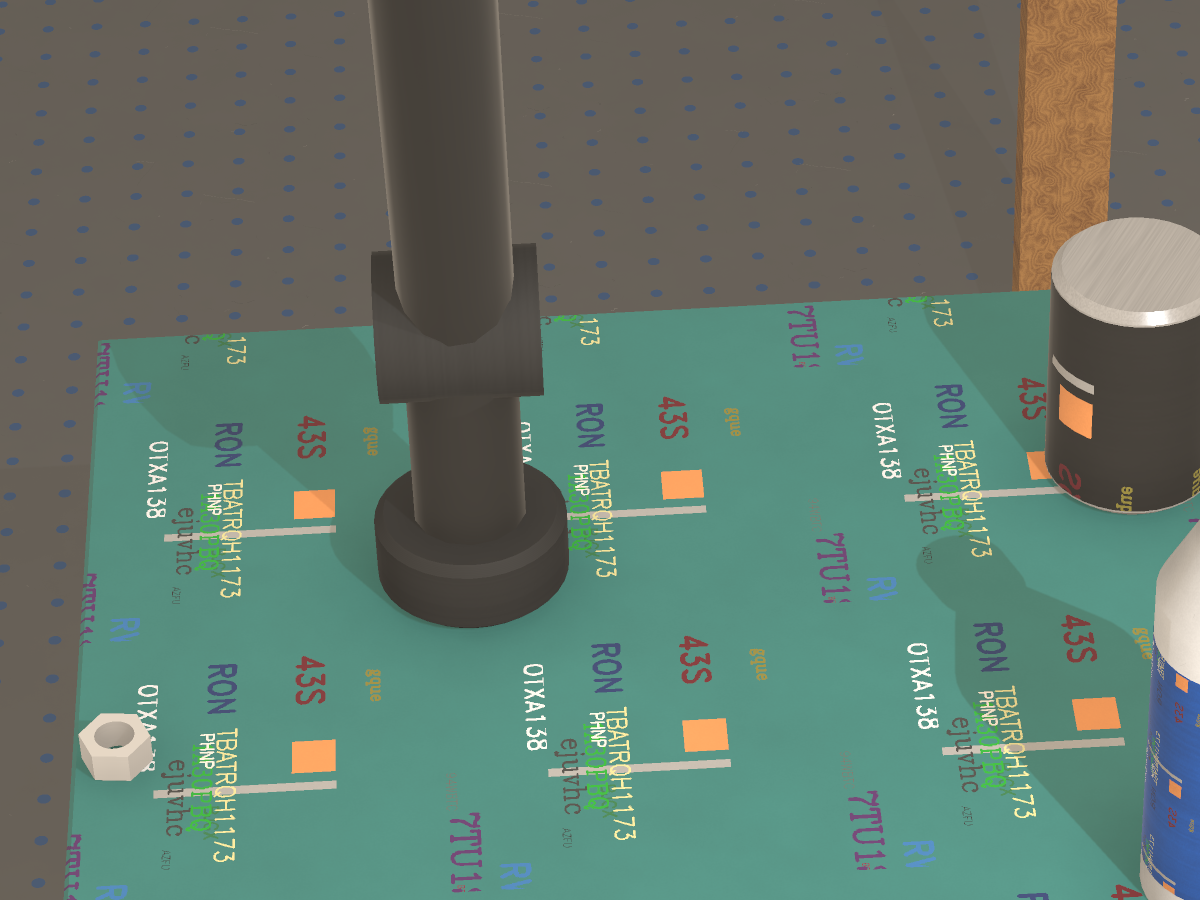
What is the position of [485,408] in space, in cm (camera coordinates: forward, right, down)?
(190.2, -4.7, -1.7)

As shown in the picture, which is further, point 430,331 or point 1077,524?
point 1077,524

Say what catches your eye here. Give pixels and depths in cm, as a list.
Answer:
- nut [111,736]: 190.5 cm

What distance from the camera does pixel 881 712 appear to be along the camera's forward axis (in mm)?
1910

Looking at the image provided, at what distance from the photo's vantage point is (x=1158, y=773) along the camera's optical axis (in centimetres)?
177.6

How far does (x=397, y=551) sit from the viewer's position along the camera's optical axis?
1.947 meters

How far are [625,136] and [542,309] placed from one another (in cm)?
22.3

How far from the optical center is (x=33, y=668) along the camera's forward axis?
122.98 inches

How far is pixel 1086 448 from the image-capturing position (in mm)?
1982

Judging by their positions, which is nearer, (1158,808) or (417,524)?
(1158,808)

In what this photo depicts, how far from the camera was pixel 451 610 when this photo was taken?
76.68 inches

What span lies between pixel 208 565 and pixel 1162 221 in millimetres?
433

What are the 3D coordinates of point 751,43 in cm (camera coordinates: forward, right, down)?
(366.7, 11.9, -32.1)

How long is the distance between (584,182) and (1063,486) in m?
1.554

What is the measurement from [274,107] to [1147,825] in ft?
6.303

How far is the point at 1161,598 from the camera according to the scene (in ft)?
5.678

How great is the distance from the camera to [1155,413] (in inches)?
77.20
